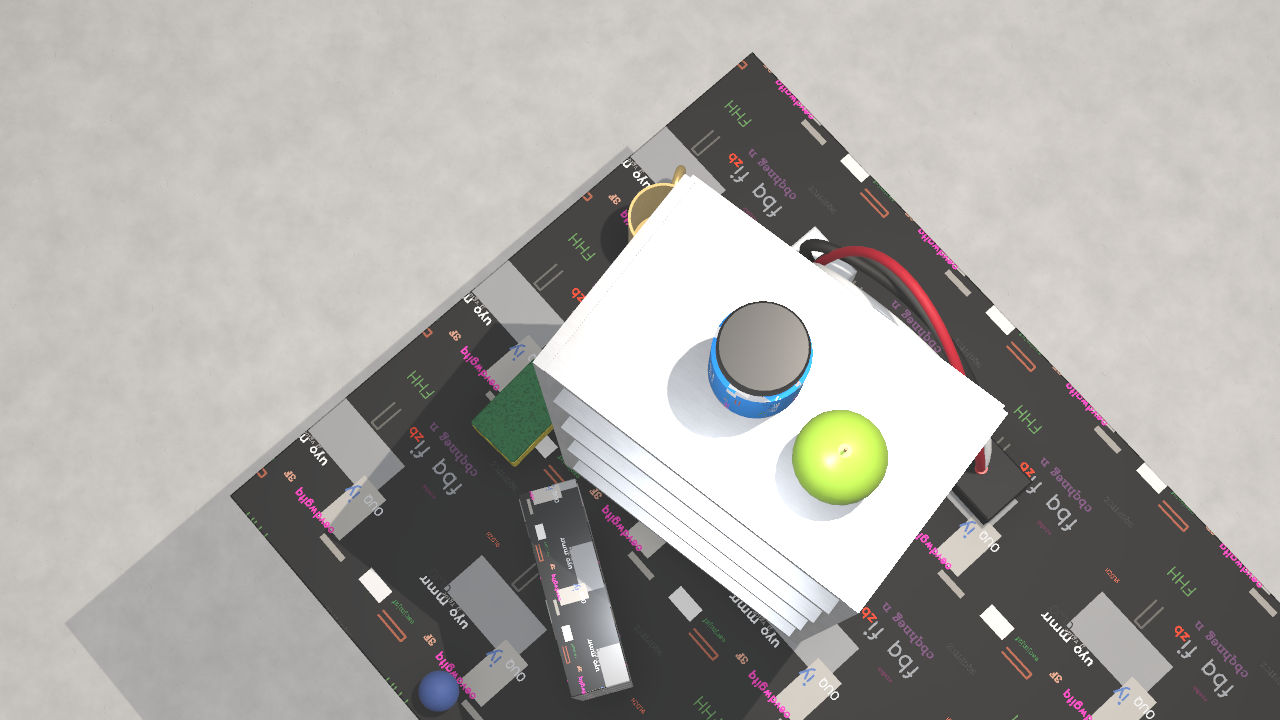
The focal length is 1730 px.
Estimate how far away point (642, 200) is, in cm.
187.1
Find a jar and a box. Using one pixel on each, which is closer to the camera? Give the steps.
Jar: at (759, 359), depth ≈ 125.8 cm
Box: at (575, 590), depth ≈ 157.3 cm
Compare the depths: 125.8 < 157.3
Closer: jar
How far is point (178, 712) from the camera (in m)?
2.67
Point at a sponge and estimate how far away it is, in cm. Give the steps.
Location: (516, 417)
Opposite edges: (501, 391), (546, 435)
Size in pixels = sqrt((546 - 501)^2 + (435 - 391)^2) = 63 px
Actual size ≈ 6.9 cm
Distance from the camera = focal length * actual size / size in pixels = 1730 * 6.9 / 63 = 189.5 cm
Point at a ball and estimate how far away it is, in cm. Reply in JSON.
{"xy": [438, 691], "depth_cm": 180.7}
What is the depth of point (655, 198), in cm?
188.9
